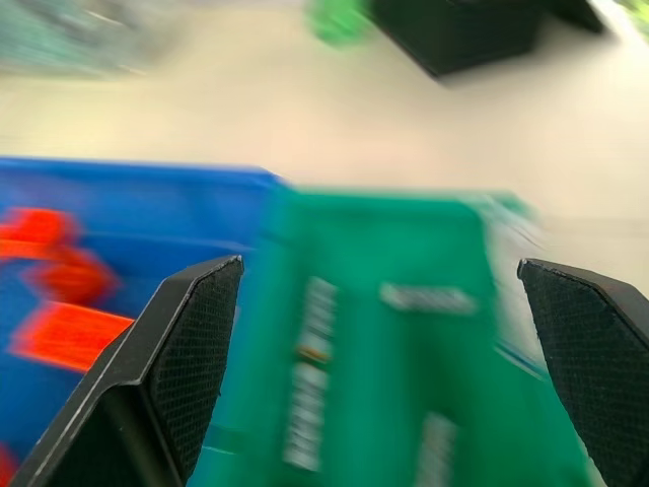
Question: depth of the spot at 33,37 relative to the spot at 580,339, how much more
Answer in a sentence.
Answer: From the viewpoint, the spot at 33,37 is farther than the spot at 580,339 by approximately 33.2 cm.

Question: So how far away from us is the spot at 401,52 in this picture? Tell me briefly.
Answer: The depth of the spot at 401,52 is 40.1 cm.

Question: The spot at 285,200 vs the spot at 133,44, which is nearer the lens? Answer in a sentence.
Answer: Between the spot at 285,200 and the spot at 133,44, the one closer to the camera is the spot at 285,200.

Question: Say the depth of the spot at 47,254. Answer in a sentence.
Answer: The picture puts the spot at 47,254 at a depth of 22.6 cm.

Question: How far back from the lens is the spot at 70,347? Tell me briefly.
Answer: The spot at 70,347 sits 20.2 cm from the camera.

